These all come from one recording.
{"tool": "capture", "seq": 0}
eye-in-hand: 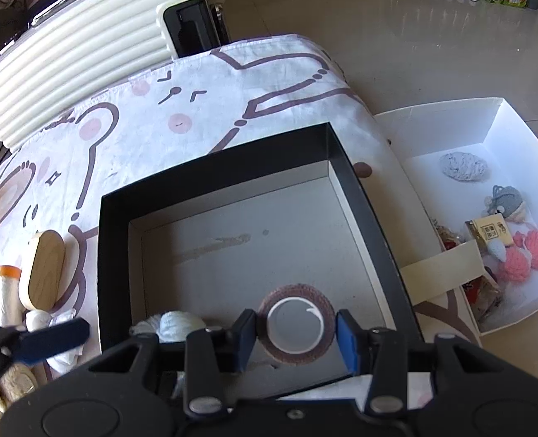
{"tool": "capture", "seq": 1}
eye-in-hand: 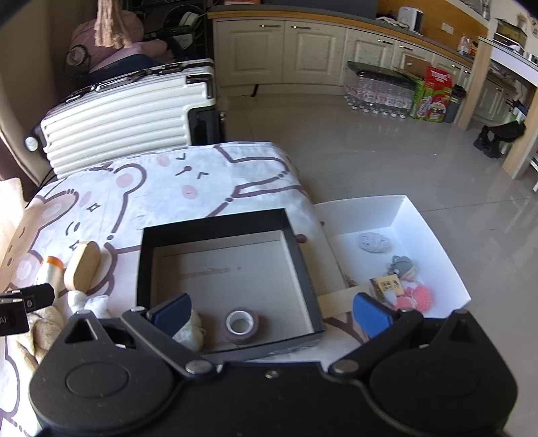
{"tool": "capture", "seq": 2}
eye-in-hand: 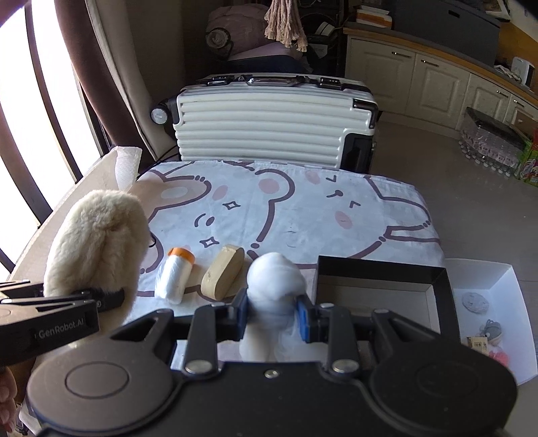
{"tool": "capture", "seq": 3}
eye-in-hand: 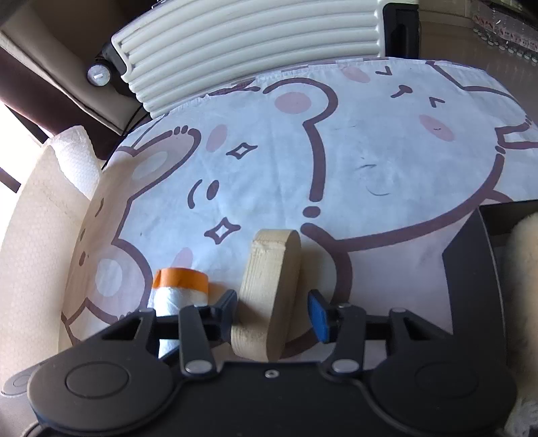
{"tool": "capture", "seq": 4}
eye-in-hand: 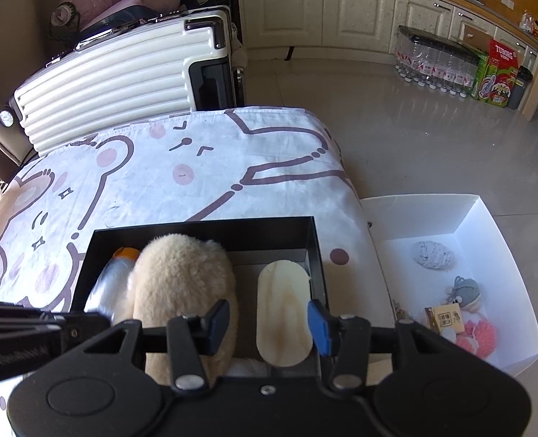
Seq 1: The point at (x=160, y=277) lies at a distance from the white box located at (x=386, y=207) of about 52.9 cm.
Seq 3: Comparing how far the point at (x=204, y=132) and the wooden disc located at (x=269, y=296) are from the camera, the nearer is the wooden disc located at (x=269, y=296).
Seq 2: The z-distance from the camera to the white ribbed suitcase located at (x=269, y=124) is 52.2 cm.
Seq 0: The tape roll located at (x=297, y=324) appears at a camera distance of 13.0 cm.
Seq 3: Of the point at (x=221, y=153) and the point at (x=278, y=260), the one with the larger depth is the point at (x=221, y=153).
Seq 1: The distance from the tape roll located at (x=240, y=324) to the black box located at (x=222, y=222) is 13.6 cm.
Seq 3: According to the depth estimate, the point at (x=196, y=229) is 23.8 cm from the camera.
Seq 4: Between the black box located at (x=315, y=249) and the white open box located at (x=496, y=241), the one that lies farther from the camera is the white open box.
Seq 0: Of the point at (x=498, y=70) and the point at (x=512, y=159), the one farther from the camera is the point at (x=498, y=70).
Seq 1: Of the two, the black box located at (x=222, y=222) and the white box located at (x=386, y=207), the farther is the white box.
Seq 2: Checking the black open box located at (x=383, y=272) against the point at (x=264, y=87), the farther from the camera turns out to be the point at (x=264, y=87).
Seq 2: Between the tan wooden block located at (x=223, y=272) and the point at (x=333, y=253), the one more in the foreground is the tan wooden block located at (x=223, y=272).
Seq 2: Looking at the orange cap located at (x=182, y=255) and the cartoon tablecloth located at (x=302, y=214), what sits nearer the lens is the orange cap.
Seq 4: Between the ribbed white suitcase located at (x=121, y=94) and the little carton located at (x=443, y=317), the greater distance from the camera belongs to the ribbed white suitcase.
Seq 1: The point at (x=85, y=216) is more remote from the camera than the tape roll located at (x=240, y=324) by 12.0 cm.
